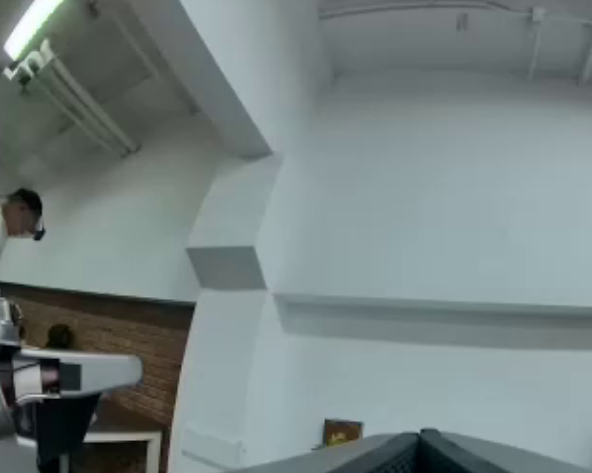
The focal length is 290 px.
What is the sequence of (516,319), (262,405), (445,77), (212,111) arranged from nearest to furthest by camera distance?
(516,319) < (262,405) < (212,111) < (445,77)

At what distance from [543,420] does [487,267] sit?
0.65 metres

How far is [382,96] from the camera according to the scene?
1.70 m

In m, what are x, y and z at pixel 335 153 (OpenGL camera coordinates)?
(0.191, 0.446, -1.572)

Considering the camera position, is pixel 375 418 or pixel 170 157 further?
pixel 170 157

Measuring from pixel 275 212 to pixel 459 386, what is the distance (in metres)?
1.07

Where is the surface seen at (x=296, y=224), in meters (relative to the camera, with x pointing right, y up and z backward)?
(0.003, 0.058, -1.426)

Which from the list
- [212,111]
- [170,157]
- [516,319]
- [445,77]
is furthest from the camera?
[170,157]

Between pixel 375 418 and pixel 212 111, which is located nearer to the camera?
pixel 375 418

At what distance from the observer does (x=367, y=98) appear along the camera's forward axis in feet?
5.70

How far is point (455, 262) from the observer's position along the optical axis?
0.98 m

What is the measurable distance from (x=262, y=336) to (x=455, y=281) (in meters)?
0.82

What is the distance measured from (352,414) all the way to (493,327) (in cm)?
69.2

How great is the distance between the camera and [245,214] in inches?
53.00

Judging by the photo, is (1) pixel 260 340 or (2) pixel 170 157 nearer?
(1) pixel 260 340

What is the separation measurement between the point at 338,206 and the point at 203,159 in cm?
128.0

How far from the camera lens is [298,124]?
5.511ft

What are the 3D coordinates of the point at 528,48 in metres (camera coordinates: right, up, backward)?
(1.222, 1.227, -1.238)

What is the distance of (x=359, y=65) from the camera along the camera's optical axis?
1.88m

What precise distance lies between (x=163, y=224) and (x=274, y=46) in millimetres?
1260

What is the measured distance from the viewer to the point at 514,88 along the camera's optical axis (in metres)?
1.33

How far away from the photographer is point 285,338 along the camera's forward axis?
4.342 feet

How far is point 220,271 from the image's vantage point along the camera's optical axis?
1.38 metres
